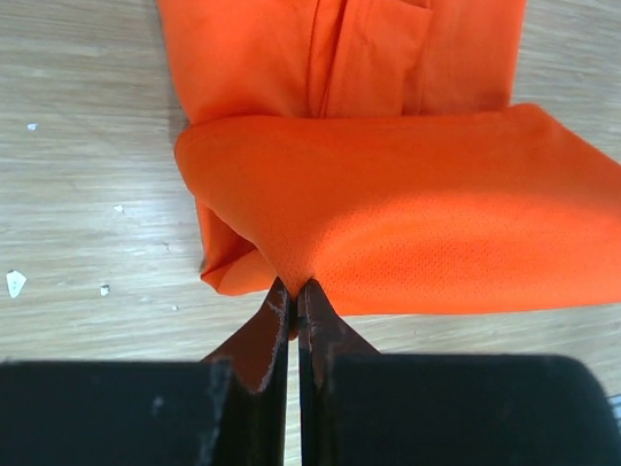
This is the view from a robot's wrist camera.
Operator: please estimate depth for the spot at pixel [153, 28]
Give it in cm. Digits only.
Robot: 22.9
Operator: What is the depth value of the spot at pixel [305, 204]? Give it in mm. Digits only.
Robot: 161
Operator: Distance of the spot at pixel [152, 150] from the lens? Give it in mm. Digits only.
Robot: 252
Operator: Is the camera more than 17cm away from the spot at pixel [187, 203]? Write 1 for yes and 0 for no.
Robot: 1
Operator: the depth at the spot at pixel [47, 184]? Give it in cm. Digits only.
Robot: 23.8
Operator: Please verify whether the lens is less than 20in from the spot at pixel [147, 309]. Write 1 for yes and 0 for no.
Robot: 1
